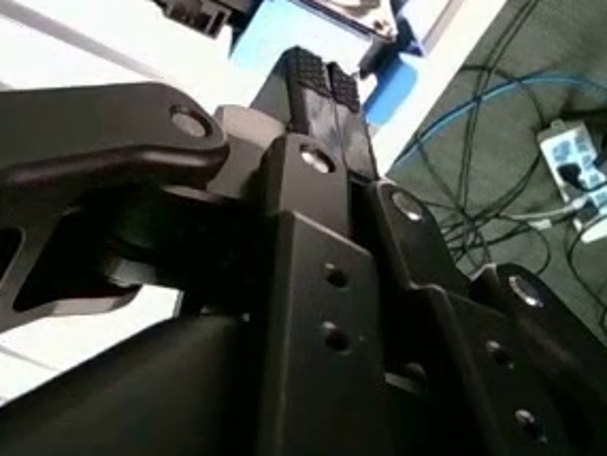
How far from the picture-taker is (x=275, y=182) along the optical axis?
0.114m

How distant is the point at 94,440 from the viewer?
7.1 cm

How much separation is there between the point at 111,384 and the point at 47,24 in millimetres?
306

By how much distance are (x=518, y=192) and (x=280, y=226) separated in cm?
138.8

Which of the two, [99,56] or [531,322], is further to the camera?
[99,56]

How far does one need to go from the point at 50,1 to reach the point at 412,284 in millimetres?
282

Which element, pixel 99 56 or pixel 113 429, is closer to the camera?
pixel 113 429

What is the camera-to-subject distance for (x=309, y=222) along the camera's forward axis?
0.102m

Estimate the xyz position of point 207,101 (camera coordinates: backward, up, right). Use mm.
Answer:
(-375, 57, -43)

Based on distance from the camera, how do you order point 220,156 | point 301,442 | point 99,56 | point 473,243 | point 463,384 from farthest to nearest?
point 473,243, point 99,56, point 220,156, point 463,384, point 301,442

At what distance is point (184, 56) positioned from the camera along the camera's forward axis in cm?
36.2

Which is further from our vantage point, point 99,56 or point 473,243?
point 473,243

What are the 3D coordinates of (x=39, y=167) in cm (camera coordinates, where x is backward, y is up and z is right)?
(-9.0, 0.7, -2.9)

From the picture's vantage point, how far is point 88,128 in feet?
0.326

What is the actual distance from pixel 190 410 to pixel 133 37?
30.0cm

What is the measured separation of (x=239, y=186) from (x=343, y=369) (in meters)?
0.041

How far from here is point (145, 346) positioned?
0.274 ft

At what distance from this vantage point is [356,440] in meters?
0.075

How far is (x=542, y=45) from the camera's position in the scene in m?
1.281

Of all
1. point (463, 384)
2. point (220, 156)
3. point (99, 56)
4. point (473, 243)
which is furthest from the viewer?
point (473, 243)

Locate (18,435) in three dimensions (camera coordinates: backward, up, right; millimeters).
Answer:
(-68, -17, -23)

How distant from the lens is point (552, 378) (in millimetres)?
112

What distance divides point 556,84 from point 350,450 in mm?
1326
